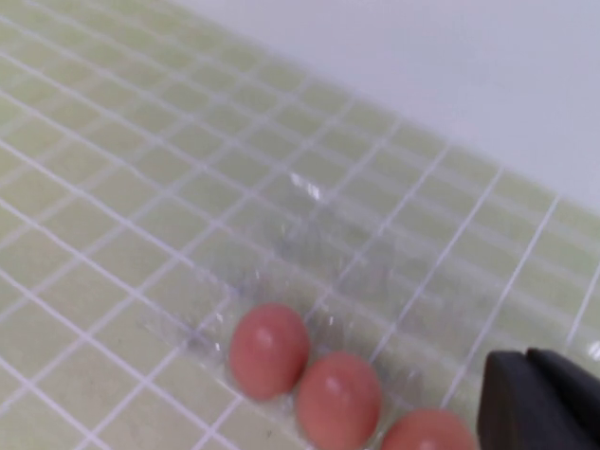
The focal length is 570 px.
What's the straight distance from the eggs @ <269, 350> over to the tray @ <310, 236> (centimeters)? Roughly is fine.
14

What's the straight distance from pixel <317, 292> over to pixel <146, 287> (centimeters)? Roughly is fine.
11

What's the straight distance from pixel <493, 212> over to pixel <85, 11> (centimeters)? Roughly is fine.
42

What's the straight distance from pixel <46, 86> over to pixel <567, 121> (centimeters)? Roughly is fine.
41

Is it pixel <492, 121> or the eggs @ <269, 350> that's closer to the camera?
eggs @ <269, 350>

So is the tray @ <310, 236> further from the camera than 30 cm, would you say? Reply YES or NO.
YES

